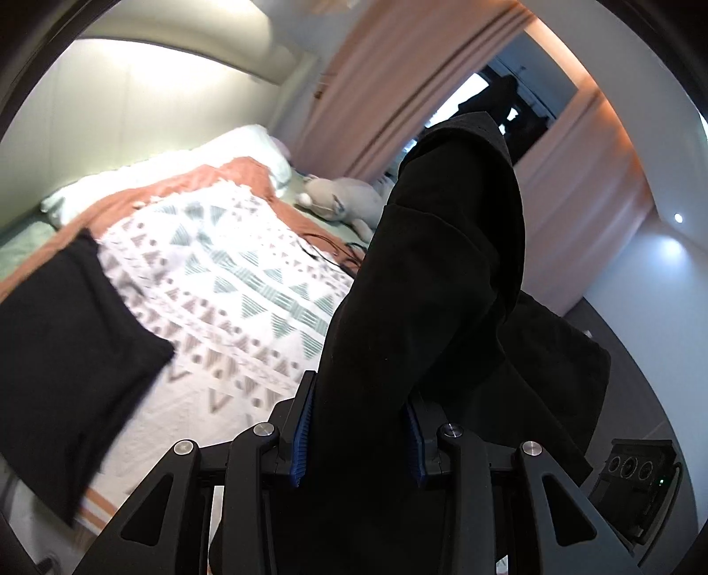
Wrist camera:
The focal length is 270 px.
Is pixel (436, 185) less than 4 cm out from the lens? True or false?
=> false
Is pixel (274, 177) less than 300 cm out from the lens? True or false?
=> true
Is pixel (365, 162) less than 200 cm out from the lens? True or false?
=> true
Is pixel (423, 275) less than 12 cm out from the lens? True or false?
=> true
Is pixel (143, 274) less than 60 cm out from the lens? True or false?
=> true
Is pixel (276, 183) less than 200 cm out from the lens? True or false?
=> true
